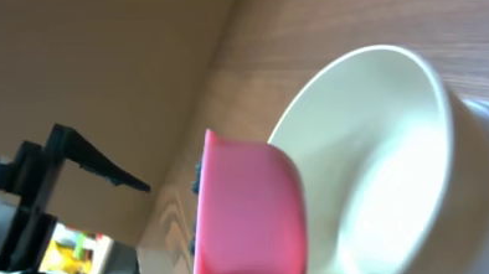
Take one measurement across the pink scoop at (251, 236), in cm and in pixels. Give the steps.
True size ~ 3.4 cm
Opposite edges: (197, 232), (306, 241)
Apparent size = sqrt((306 - 197)**2 + (241 - 232)**2) = 109 px
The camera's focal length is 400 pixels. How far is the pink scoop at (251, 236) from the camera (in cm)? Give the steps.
Distance from the camera = focal length * true size / apparent size = 400 * 3.4 / 109 = 12.5 cm
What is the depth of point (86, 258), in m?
2.39
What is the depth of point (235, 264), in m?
0.12
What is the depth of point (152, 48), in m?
0.93
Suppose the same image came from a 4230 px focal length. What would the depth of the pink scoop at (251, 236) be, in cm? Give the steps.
Distance from the camera = focal length * true size / apparent size = 4230 * 3.4 / 109 = 131.9 cm
